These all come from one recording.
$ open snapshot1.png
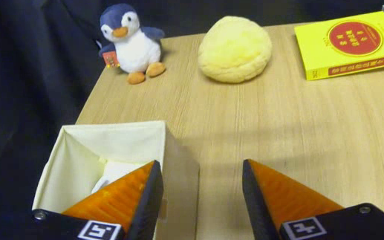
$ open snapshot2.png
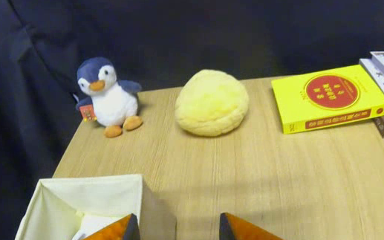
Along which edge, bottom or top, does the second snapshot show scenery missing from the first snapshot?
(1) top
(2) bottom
1
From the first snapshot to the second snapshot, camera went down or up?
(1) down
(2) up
2
